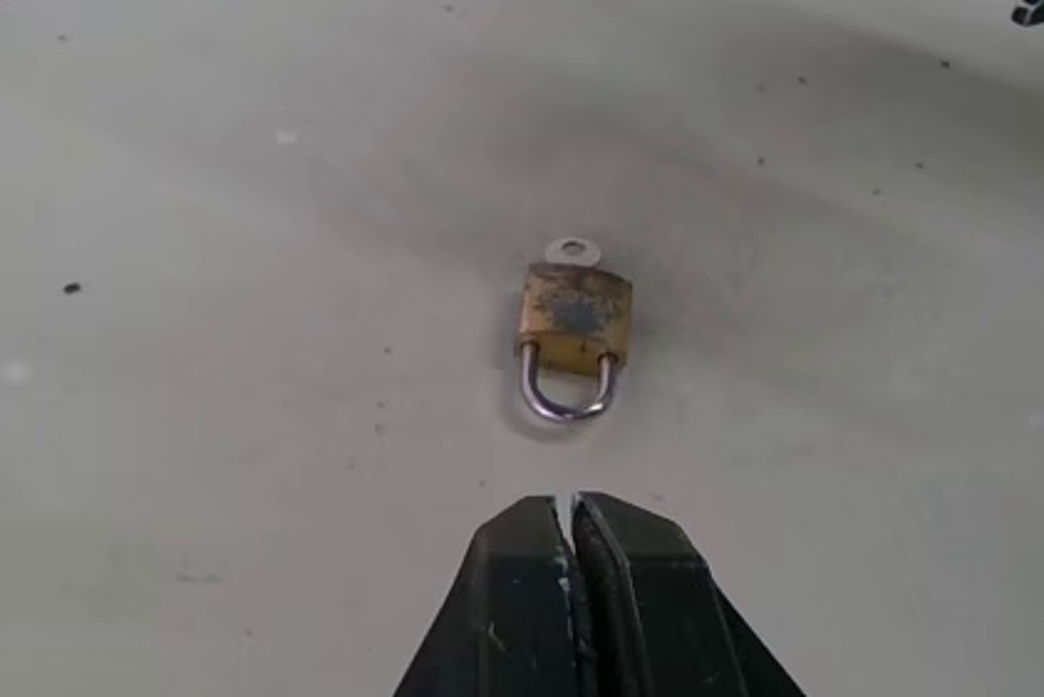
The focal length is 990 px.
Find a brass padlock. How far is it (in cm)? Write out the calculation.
Pixel: (576, 323)
Endpoints: (516, 335), (626, 353)
Span in the image = sqrt((626 - 516)**2 + (353 - 335)**2) = 111 px
Physical span ~ 2.2 cm
Distance from the camera = focal length * physical span / span in the image = 990 * 2.2 / 111 = 19.6 cm
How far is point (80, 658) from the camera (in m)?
0.150
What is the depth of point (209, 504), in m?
0.170
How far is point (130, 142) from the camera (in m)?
0.231
